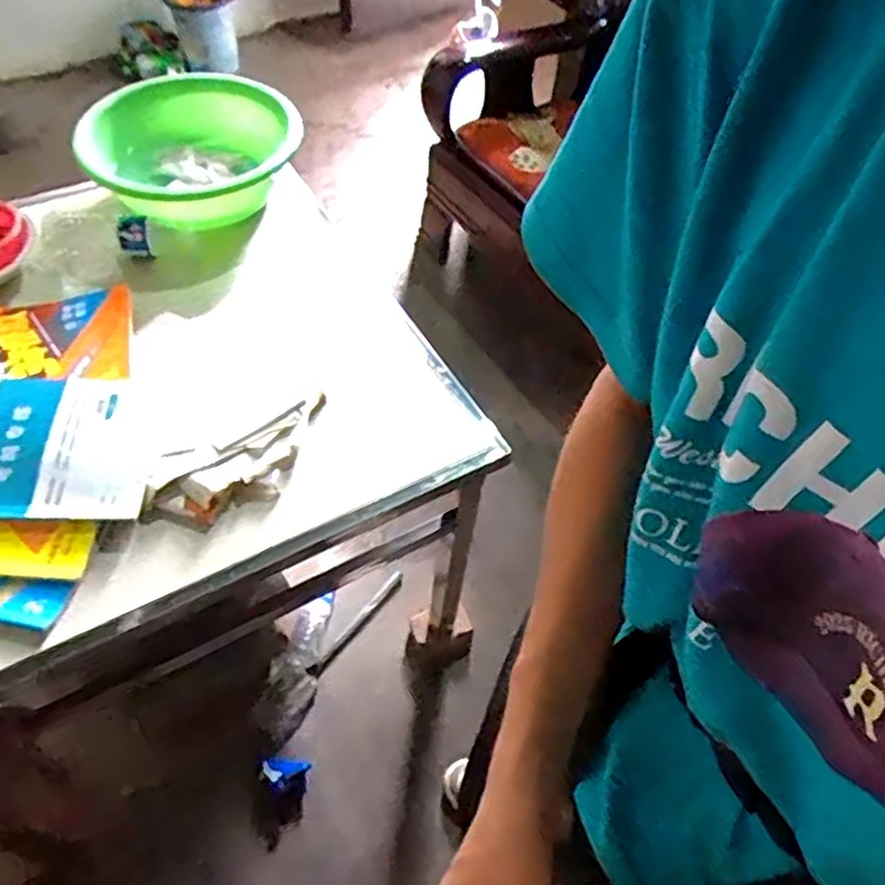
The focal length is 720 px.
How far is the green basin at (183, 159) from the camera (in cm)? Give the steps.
Endpoints: (71, 142), (301, 142)
True span ≈ 37.7 cm
Apparent span = 301 − 71 = 230 px
Depth = focal length × true span / apparent span = 720 × 37.7 / 230 = 118.0 cm
